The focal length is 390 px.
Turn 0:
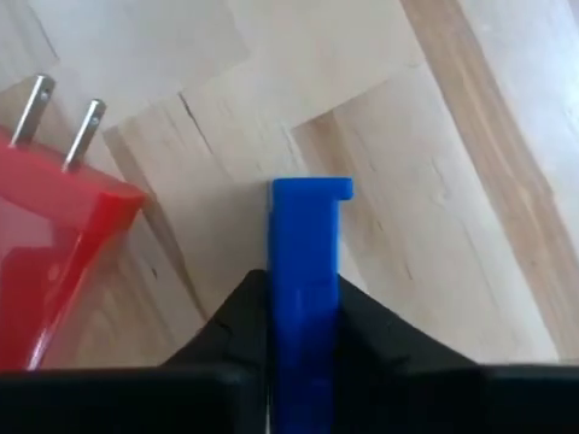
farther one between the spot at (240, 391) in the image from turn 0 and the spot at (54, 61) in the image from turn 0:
The spot at (54, 61) in the image from turn 0.
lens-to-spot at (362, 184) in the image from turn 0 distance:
10.0 cm.
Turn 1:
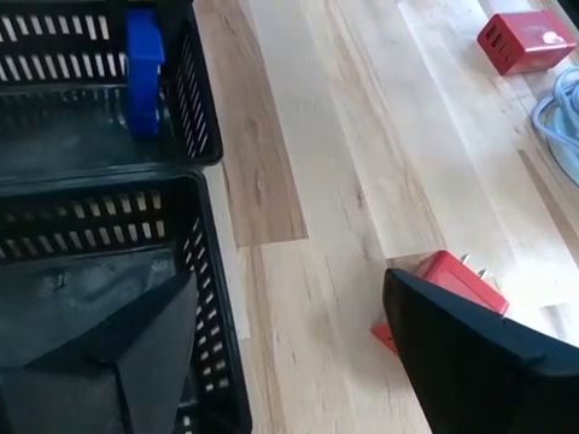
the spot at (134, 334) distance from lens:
6.6 cm.
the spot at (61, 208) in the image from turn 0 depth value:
6.8 cm.
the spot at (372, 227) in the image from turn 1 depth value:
24.3 cm.
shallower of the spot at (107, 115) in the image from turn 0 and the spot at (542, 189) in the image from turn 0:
The spot at (107, 115) in the image from turn 0.
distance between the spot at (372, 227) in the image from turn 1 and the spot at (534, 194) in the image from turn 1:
12.9 cm.
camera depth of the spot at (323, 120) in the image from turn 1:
27.0 cm.
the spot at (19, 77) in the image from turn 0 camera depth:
8.3 cm.
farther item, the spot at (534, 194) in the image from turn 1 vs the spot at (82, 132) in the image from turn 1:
The spot at (534, 194) in the image from turn 1.
